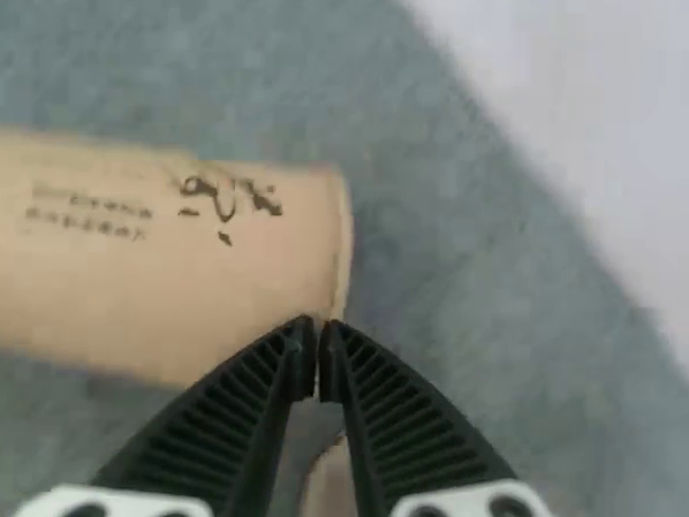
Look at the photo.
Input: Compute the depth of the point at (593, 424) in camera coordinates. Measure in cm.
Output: Estimated at 25.1cm.
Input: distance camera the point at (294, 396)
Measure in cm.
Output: 12.0cm or so.
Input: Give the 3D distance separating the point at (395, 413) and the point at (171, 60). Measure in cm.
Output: 13.1cm
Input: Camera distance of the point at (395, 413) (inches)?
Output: Close to 3.9in.
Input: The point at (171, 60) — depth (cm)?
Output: Roughly 16.6cm from the viewpoint.
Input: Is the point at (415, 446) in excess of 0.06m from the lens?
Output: Yep
